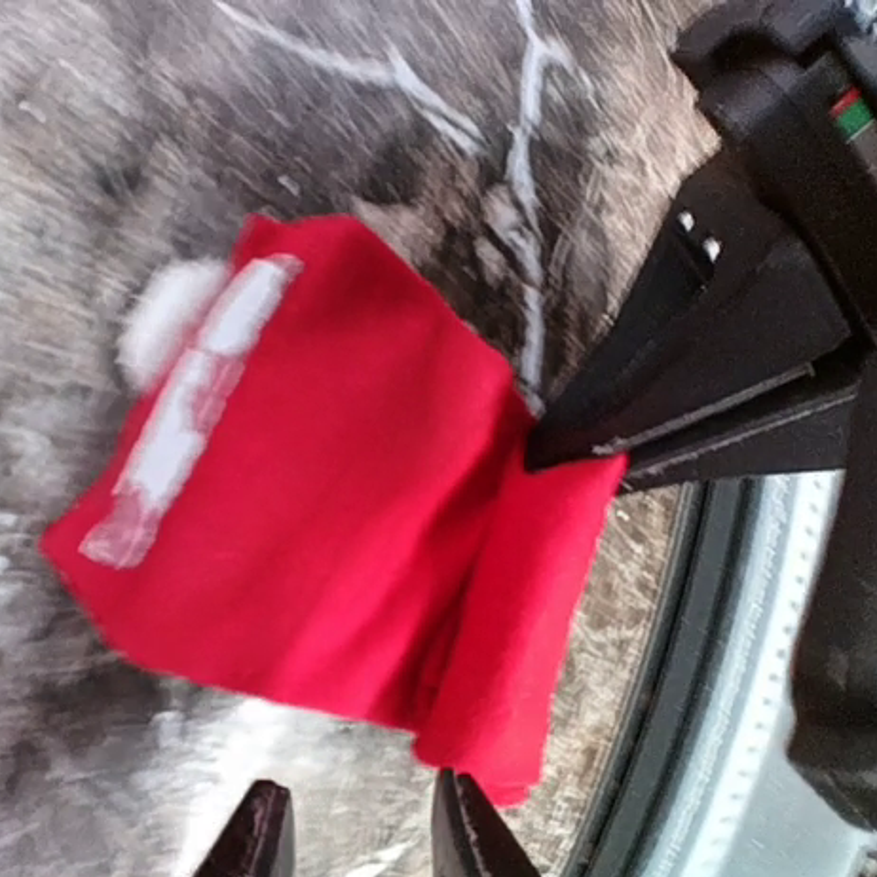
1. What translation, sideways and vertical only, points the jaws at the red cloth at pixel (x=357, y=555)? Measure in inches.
Left: 0.0 in and up: 0.6 in.
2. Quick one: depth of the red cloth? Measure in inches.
Roughly 5.0 in.
